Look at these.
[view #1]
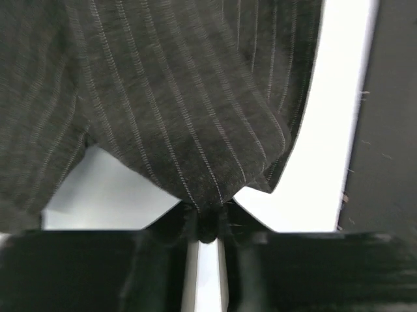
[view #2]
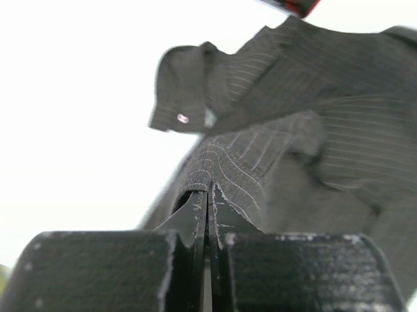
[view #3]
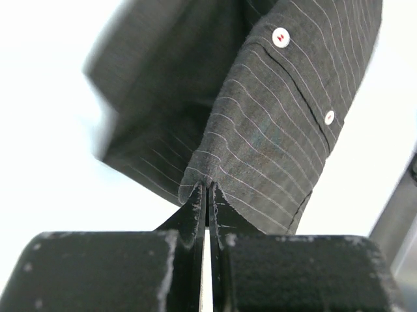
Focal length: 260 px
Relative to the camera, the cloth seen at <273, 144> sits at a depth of 19 cm.
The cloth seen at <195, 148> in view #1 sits 14 cm from the camera.
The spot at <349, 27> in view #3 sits 22 cm from the camera.
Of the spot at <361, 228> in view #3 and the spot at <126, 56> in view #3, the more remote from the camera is the spot at <361, 228> in view #3.
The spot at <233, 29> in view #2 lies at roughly 46 cm from the camera.
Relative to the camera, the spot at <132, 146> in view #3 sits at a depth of 22 cm.
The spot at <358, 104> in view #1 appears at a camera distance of 18 cm.
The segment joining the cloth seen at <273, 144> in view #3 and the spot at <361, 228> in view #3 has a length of 32 cm.
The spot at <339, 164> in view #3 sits 36 cm from the camera.
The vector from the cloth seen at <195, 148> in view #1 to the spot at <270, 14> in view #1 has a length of 10 cm.
